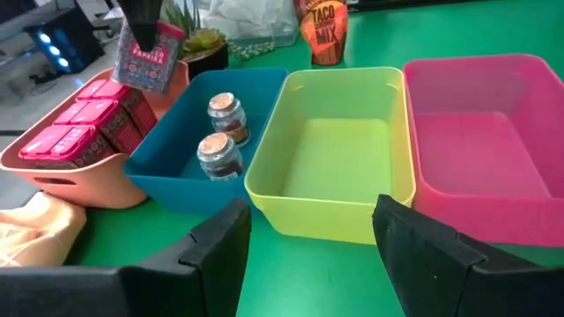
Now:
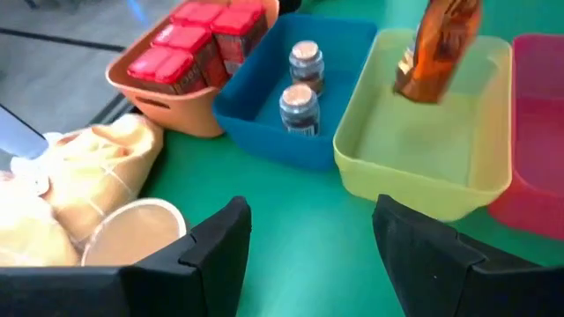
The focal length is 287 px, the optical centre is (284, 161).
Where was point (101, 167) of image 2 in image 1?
[1, 258]
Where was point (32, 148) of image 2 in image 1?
out of view
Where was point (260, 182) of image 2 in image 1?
hidden
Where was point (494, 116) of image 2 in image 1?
[402, 133]
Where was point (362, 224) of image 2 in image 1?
[299, 264]
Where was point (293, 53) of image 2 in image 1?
[210, 106]
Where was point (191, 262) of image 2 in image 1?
on the gripper
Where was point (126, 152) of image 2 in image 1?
[38, 235]
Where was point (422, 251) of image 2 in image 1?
on the gripper
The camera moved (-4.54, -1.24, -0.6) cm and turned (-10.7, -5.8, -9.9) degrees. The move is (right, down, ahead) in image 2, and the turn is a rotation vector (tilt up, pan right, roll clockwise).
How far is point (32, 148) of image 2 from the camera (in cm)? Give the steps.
In image 1: out of view, so can't triangulate
Depth: about 156.5 cm
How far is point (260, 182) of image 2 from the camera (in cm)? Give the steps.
In image 1: hidden, so can't triangulate
Depth: about 30.7 cm
